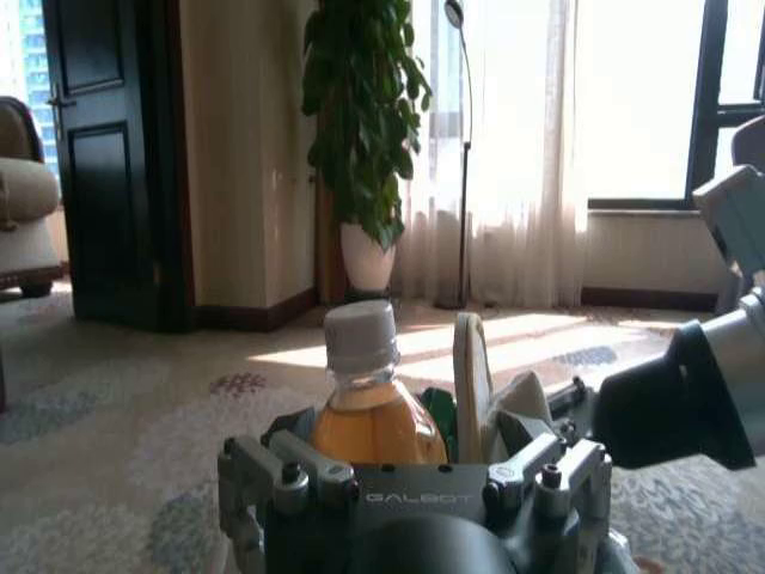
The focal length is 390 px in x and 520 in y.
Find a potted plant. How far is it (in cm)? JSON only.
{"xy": [365, 86], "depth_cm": 191.1}
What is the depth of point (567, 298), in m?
2.51
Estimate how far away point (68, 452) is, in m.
1.01
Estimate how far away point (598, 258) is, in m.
2.54
